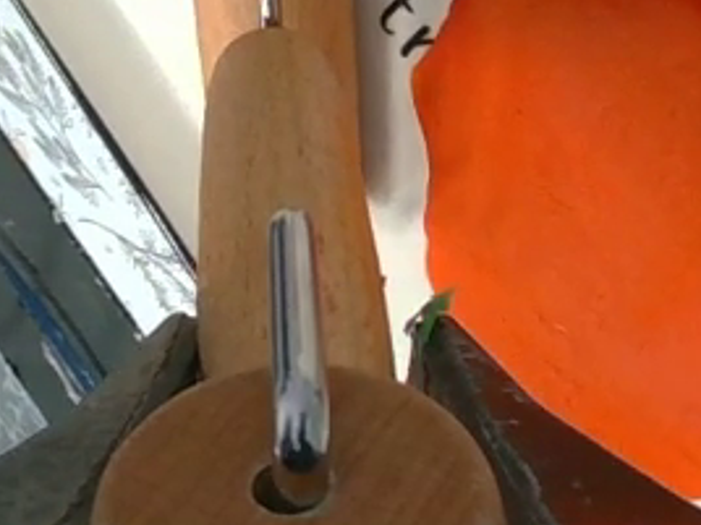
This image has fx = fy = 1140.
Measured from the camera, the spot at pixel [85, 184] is 354 mm away.
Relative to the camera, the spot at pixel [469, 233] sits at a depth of 228 mm.
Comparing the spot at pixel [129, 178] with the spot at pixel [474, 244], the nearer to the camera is the spot at pixel [474, 244].
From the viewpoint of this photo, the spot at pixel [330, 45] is 205 mm away.
